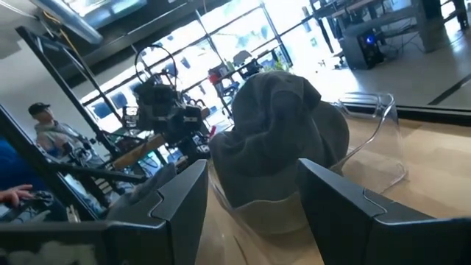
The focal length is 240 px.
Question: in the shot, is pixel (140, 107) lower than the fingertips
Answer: no

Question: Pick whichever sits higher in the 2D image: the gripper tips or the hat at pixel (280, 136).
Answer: the hat at pixel (280, 136)

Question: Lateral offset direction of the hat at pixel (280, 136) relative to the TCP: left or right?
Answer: right

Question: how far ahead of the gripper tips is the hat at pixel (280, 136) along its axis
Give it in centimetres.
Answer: 17.0

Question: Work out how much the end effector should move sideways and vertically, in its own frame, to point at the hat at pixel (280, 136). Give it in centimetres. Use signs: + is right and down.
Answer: 4.2, 4.8

